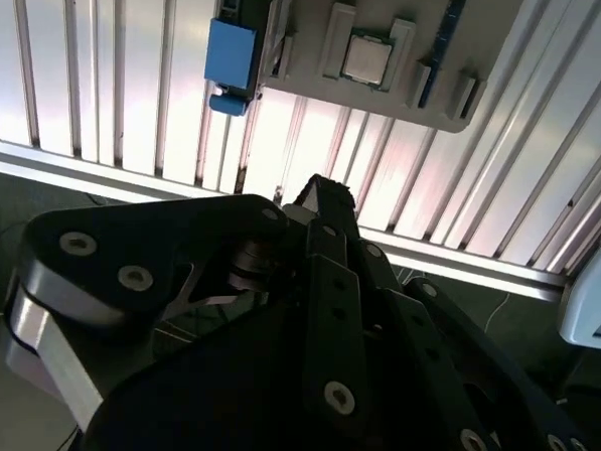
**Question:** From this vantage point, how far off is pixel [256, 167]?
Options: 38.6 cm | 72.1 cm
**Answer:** 38.6 cm

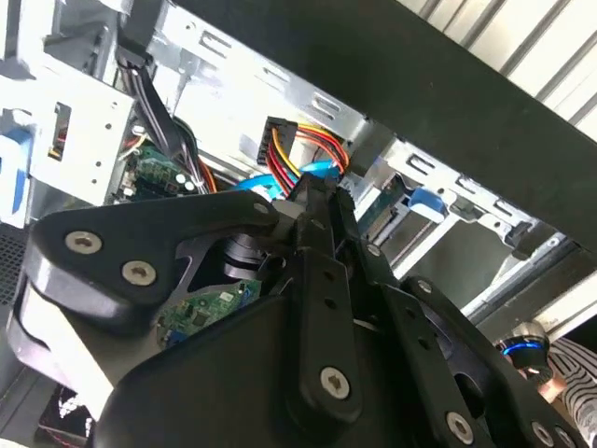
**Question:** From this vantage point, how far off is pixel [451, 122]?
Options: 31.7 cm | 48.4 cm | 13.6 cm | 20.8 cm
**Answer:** 13.6 cm

